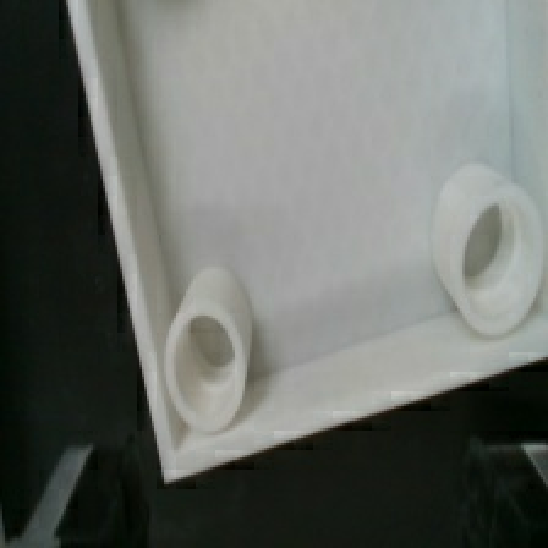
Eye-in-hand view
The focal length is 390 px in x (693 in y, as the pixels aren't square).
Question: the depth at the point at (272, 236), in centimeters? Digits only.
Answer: 17.4

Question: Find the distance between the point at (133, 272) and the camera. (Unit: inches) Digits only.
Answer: 5.9

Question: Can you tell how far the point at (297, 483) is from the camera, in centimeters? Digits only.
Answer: 19.6

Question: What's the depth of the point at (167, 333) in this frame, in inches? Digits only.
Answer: 6.6

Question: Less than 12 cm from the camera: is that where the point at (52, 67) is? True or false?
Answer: false

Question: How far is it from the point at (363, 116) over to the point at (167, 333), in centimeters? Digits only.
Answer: 10.0

